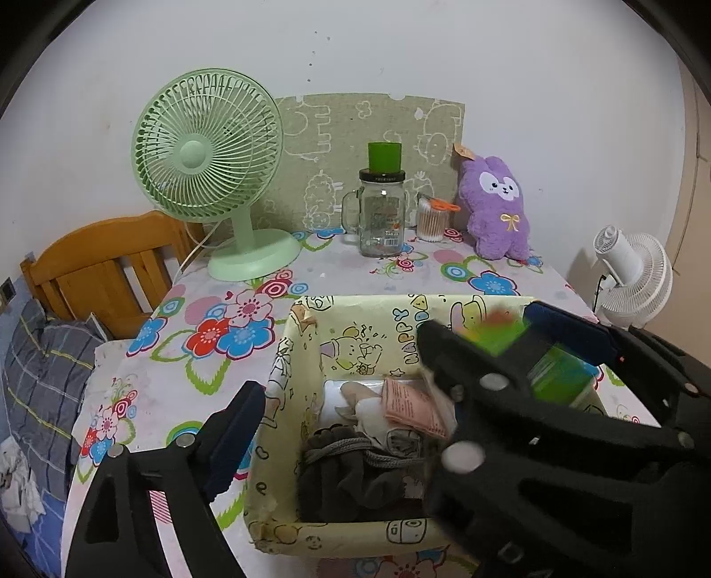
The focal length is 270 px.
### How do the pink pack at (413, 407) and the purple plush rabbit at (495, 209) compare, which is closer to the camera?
The pink pack

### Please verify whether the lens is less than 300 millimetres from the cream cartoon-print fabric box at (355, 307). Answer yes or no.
Yes

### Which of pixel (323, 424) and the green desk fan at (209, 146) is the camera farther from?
The green desk fan at (209, 146)

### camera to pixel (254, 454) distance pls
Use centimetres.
Approx. 10.2 centimetres

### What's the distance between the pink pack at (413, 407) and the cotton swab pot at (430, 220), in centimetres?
Approx. 39.8 centimetres

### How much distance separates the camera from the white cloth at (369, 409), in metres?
Approx. 0.169 metres

